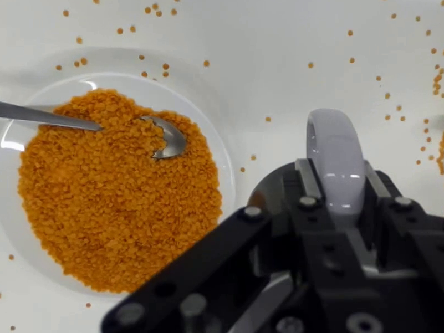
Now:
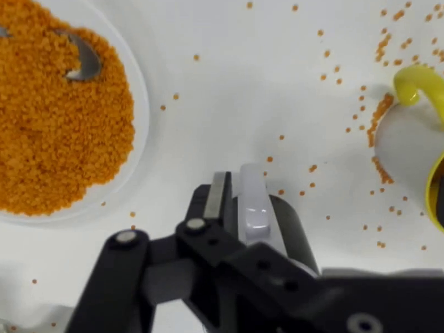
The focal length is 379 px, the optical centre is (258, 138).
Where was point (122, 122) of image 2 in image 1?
[209, 190]
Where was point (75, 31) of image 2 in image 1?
[158, 115]
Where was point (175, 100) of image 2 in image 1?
[253, 160]
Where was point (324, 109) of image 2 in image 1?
[392, 147]
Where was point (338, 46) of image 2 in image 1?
[397, 87]
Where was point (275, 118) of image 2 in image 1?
hidden
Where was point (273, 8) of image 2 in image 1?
[332, 64]
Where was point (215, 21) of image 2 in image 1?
[281, 84]
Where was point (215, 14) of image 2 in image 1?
[281, 78]
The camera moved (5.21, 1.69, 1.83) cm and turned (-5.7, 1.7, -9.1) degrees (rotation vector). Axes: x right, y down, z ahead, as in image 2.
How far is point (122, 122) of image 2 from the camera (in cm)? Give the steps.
In image 1: (209, 190)
Lens distortion: small
Without the rotation = (209, 190) rotated by (5.7, -1.7, 9.1) degrees = (193, 143)
Shift in x = 193 - 122 = 71 px
Pixels from centre = 193 - 258 = -65 px
Depth = (focal length * move right - pixels from centre * move ahead) / shift = (379 * 5.21 - (-65) * 1.83) / 71 = (1974.59 - (-118.95)) / 71 = 2093.54 / 71 = 29.5 cm
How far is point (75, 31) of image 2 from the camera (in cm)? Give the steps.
In image 1: (158, 115)
Lens distortion: small
Without the rotation = (158, 115) rotated by (5.7, -1.7, 9.1) degrees = (153, 60)
Shift in x = 153 - 75 = 78 px
Pixels from centre = 153 - 258 = -105 px
Depth = (focal length * move right - pixels from centre * move ahead) / shift = (379 * 5.21 - (-105) * 1.83) / 78 = (1974.59 - (-192.15)) / 78 = 2166.74 / 78 = 27.8 cm
